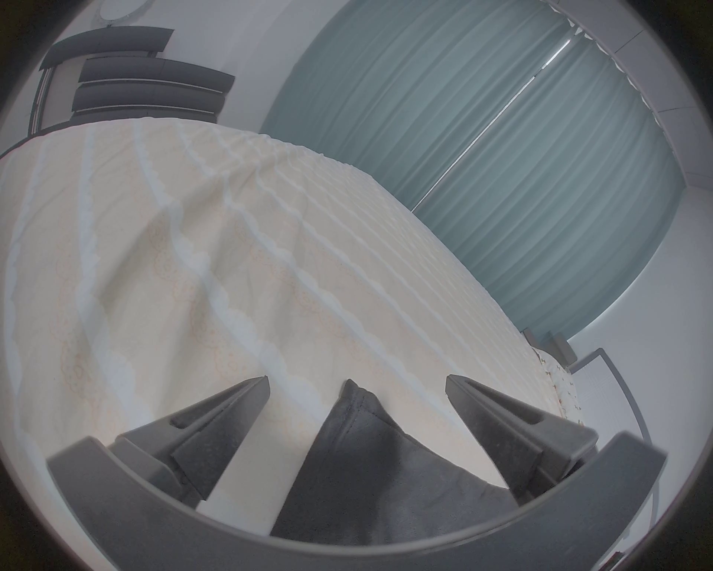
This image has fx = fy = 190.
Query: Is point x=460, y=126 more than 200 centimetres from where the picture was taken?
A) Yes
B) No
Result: B) No
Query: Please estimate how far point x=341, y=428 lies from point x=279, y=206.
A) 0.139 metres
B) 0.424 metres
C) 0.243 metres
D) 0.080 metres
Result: C) 0.243 metres
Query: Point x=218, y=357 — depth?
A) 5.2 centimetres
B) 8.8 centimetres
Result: B) 8.8 centimetres
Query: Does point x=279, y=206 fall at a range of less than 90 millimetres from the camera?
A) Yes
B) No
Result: B) No
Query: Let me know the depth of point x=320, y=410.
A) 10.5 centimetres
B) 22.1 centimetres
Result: A) 10.5 centimetres
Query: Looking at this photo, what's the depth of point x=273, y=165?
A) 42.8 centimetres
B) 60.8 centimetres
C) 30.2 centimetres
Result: C) 30.2 centimetres
